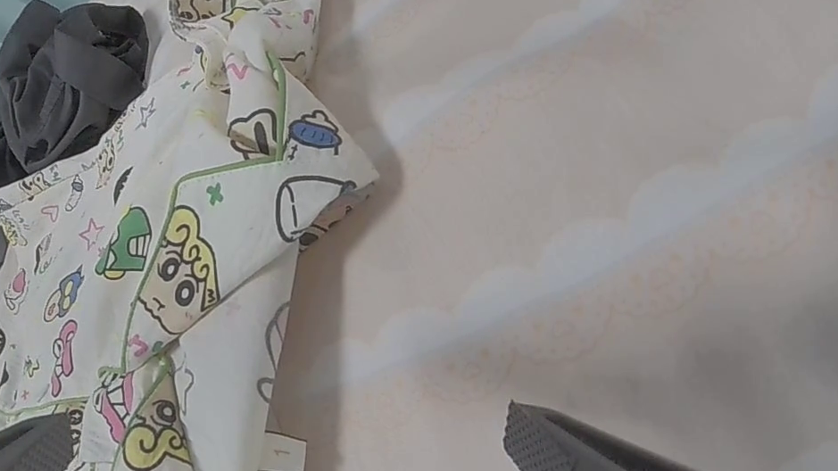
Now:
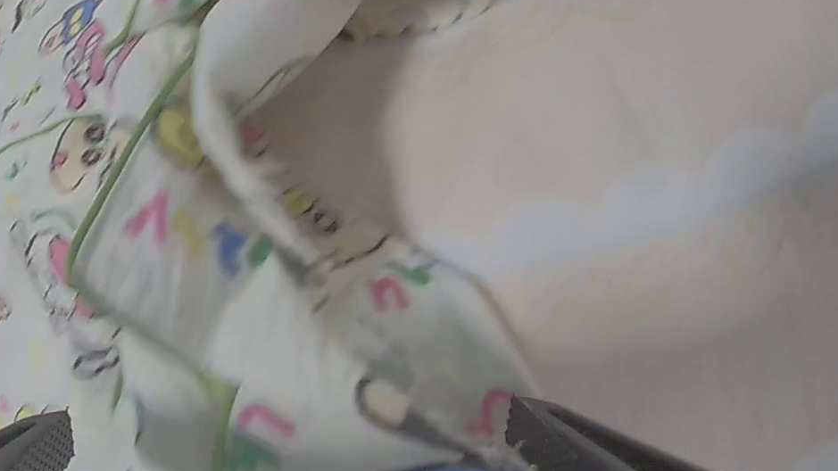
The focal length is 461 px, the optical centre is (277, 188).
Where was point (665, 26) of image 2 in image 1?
[424, 443]
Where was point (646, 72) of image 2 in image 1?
out of view
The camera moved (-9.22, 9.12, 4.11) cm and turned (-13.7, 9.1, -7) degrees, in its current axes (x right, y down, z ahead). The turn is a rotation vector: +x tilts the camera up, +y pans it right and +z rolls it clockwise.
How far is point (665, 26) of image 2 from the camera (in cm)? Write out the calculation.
Same point in image 1: (424, 443)
Lens distortion: too large to triangulate
Depth by eye ≈ 10.0 cm
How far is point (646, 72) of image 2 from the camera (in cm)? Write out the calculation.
Same point in image 1: out of view, so can't triangulate
Depth by eye ≈ 10.0 cm
